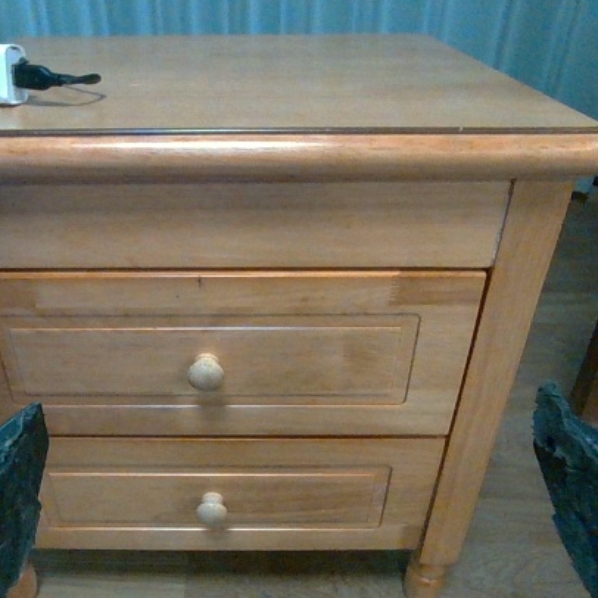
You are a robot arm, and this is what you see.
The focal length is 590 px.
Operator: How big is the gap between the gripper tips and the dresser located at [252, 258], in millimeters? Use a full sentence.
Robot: The separation between the fingertips and the dresser located at [252, 258] measures 281 mm.
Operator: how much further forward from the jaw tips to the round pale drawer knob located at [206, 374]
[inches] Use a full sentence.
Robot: In the gripper's forward direction, the gap from the tips to the round pale drawer knob located at [206, 374] measures 9.6 in.
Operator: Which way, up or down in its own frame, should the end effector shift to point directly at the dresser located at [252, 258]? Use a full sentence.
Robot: To aim directly at the dresser located at [252, 258], the end effector must shift, in its own frame, down.
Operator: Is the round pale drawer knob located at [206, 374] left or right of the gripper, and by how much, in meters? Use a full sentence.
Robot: The lateral move that lines the hand up with the round pale drawer knob located at [206, 374] is 0.026 m to the left.
